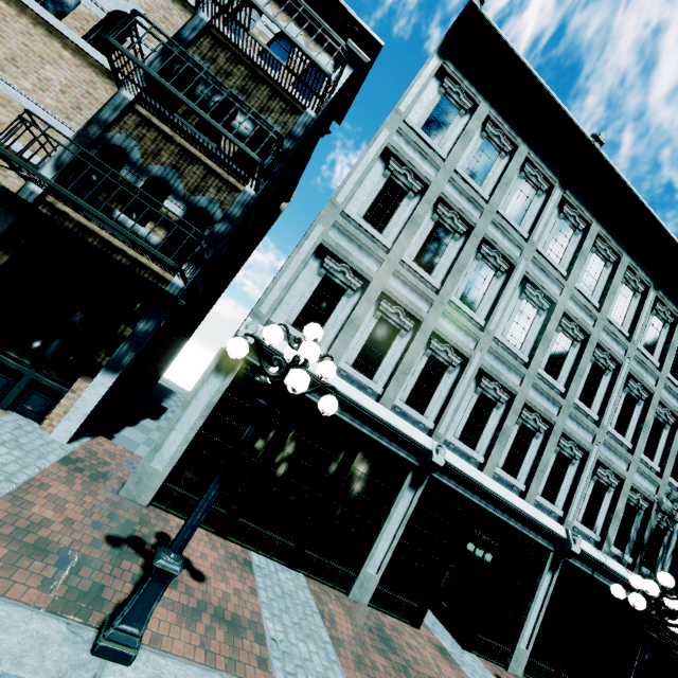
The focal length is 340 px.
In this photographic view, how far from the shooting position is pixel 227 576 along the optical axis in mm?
5367

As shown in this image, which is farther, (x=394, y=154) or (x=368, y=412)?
(x=394, y=154)

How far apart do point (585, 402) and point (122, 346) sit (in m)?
12.2

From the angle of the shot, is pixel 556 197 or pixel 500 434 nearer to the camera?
pixel 500 434

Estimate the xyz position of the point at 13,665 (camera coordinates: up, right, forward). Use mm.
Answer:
(-2504, -2496, 2598)

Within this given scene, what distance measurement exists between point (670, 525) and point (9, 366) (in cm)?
1843

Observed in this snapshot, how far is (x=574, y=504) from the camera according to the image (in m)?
9.47

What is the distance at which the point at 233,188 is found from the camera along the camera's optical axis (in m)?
7.79

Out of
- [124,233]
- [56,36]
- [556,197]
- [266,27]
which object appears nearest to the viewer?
[124,233]

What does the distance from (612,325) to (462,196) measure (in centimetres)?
666

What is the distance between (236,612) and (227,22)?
11205 mm

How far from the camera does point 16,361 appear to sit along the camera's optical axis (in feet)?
21.0

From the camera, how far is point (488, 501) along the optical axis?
8.44 meters

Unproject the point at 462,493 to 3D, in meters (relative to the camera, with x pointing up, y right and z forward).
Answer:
(-3.72, 2.98, 8.18)

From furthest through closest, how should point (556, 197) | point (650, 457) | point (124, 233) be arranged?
point (650, 457) → point (556, 197) → point (124, 233)

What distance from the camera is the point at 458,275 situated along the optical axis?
849 cm

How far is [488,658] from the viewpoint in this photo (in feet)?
27.2

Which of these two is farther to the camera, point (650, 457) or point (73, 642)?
point (650, 457)

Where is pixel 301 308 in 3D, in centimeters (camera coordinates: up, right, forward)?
(64, -80, 723)

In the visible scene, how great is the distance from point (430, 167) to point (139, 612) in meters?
9.60

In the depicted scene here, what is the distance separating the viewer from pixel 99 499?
5.34 metres

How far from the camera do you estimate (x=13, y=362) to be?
6352 mm

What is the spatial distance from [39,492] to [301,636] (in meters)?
4.25
